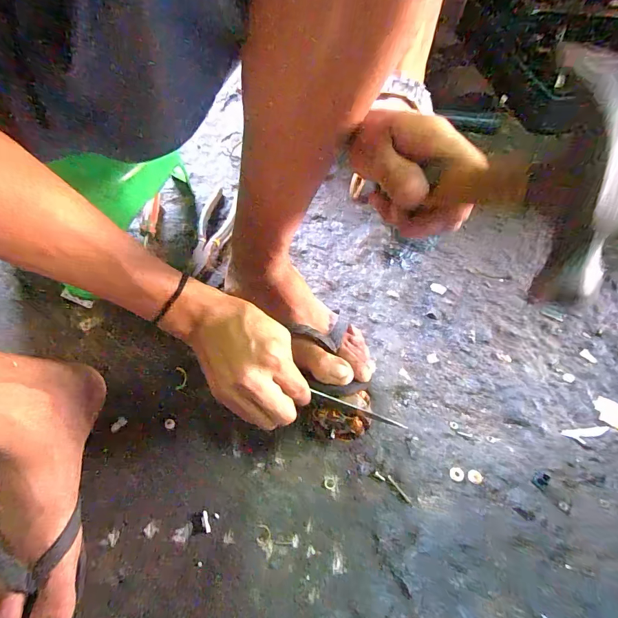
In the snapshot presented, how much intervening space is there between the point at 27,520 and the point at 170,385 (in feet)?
0.598

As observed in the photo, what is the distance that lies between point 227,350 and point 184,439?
165mm

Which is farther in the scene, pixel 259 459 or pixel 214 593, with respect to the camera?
pixel 259 459

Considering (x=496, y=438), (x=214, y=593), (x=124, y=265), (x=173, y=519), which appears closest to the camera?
(x=124, y=265)

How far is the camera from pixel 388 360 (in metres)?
0.487

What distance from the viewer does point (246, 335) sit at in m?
0.318

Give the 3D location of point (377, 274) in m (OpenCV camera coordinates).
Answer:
(0.097, -0.047, 0.565)

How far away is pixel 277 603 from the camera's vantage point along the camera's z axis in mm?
332

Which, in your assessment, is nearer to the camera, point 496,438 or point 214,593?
point 214,593

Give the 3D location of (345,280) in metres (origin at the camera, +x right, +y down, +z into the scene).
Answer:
(0.051, -0.039, 0.558)

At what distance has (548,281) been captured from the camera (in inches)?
22.55

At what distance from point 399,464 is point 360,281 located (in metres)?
0.254

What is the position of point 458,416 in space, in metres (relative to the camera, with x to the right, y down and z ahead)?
(0.177, 0.130, 0.457)

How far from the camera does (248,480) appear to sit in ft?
1.285

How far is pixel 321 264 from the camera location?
571mm

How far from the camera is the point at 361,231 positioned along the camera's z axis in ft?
2.010

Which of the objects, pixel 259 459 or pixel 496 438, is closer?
pixel 259 459

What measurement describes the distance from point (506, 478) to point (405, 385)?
14.5 centimetres

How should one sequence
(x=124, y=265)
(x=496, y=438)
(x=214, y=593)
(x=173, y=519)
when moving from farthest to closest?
(x=496, y=438) > (x=173, y=519) > (x=214, y=593) > (x=124, y=265)

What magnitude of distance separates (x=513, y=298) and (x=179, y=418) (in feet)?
1.564

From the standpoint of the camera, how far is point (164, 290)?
12.40 inches

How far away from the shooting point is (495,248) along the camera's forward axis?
61.9cm

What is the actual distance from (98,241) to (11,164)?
2.71 inches
